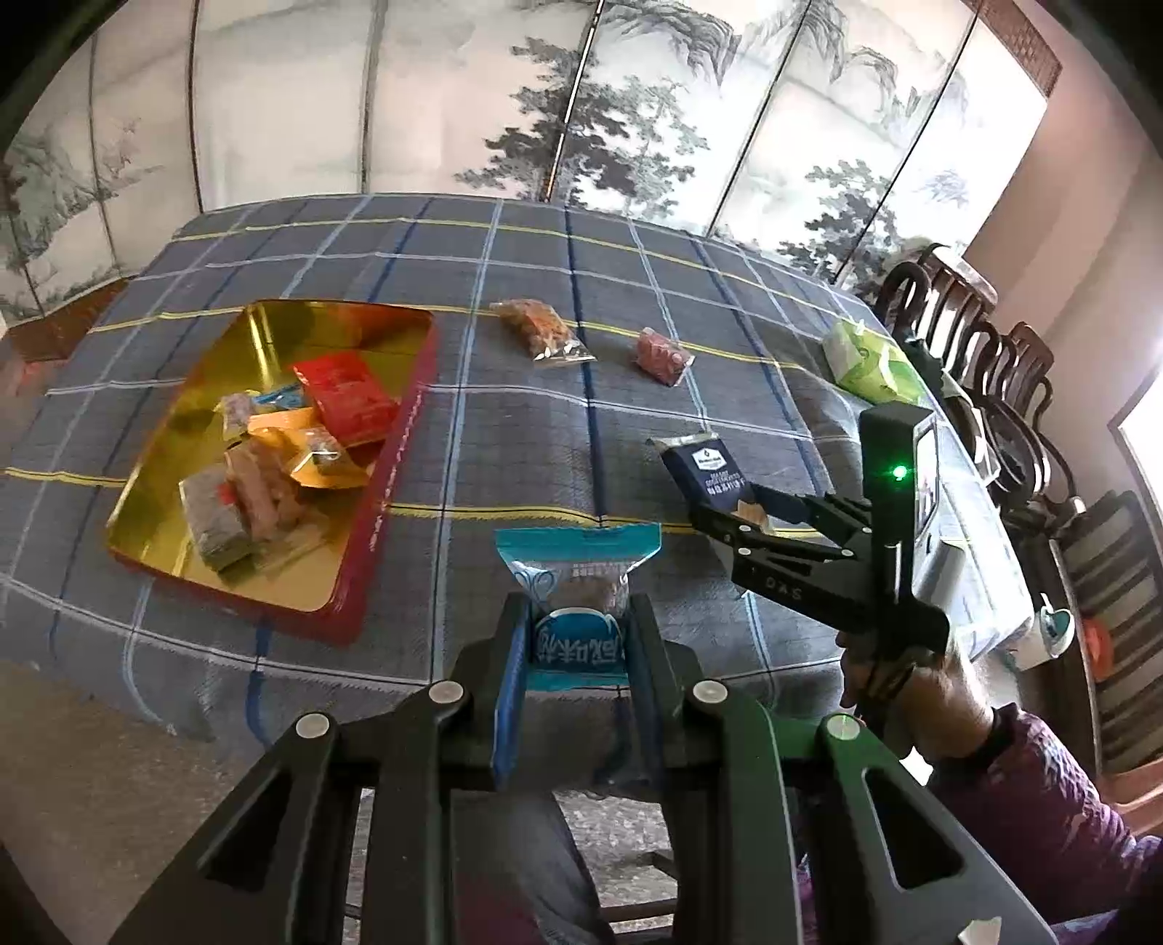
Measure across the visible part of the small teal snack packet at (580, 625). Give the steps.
Real size ≈ 4.6 cm
Endpoints: (577, 528), (583, 685)
Size in pixels = √((583 - 577)² + (685 - 528)²) = 157 px
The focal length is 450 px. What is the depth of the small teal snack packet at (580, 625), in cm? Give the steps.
Distance from the camera = focal length · real size / size in pixels = 450 · 4.6 / 157 = 13.2 cm
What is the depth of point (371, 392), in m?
0.291
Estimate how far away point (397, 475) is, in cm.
27.4
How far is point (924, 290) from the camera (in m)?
1.048
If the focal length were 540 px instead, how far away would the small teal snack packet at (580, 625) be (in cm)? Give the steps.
Distance from the camera = focal length · real size / size in pixels = 540 · 4.6 / 157 = 15.8 cm
